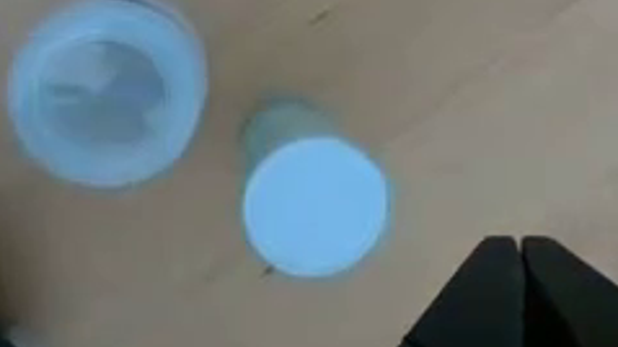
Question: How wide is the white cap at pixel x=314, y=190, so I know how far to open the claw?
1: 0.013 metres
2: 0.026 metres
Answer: 2

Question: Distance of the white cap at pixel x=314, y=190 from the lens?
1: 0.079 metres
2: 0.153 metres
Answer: 2

